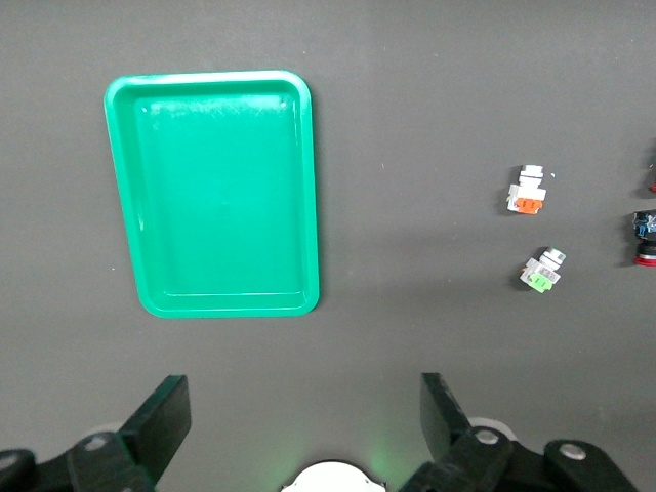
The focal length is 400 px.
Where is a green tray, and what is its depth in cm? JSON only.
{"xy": [212, 151], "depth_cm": 54.0}
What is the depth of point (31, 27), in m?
0.501
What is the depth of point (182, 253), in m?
0.583
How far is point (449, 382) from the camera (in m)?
0.639
